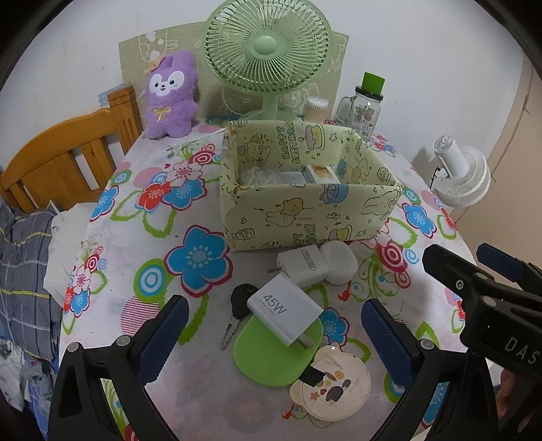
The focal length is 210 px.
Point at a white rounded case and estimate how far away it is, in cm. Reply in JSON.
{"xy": [340, 263], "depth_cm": 23.3}
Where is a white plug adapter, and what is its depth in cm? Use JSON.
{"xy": [303, 265], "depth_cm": 22.2}
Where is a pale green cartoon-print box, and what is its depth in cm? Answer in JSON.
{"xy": [305, 217], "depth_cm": 21.2}
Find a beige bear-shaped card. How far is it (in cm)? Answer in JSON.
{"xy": [334, 382], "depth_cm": 16.1}
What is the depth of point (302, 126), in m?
0.280
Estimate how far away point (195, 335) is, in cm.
18.8
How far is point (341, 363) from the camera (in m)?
0.173
